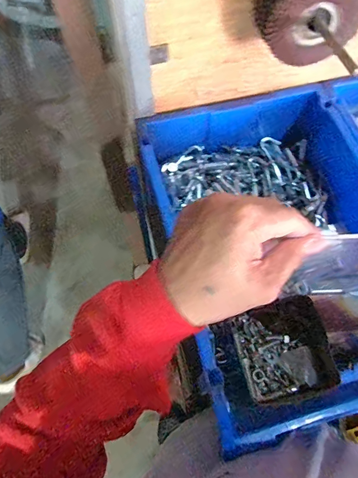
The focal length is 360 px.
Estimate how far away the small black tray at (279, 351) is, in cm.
46.5
